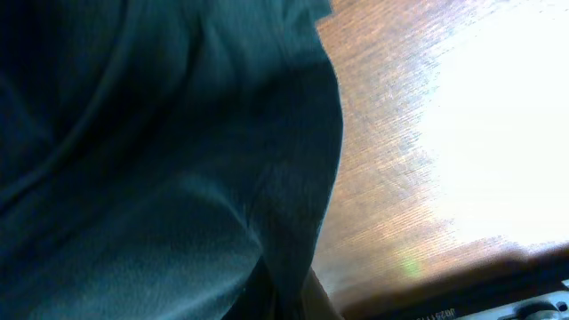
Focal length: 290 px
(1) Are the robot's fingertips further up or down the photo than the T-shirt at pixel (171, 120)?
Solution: down
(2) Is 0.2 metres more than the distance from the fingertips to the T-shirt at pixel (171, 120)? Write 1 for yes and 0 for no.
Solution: 1
